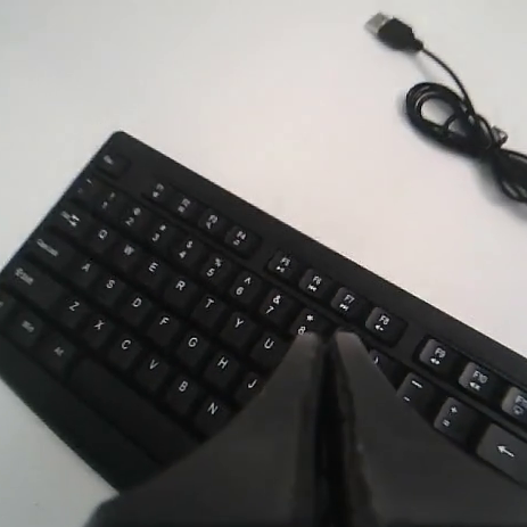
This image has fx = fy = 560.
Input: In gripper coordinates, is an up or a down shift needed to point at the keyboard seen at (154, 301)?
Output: It's down.
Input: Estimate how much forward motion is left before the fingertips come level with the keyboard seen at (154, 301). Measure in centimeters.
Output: The keyboard seen at (154, 301) is 15.9 cm ahead.
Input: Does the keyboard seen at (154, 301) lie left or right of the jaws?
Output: The answer is left.
